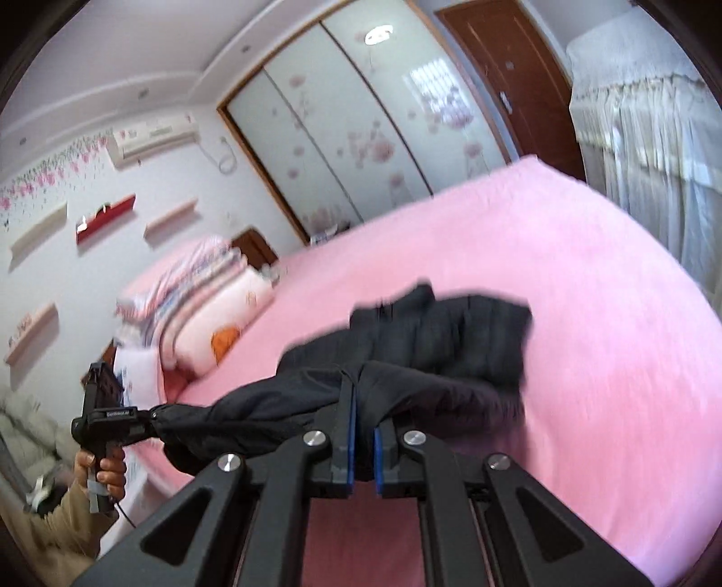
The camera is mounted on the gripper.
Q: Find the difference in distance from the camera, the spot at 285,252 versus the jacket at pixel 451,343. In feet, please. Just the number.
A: 7.3
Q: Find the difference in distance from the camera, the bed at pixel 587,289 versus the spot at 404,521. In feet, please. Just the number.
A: 0.3
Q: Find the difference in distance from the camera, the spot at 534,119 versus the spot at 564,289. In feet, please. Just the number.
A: 4.7
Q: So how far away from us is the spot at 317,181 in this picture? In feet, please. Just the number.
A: 8.0
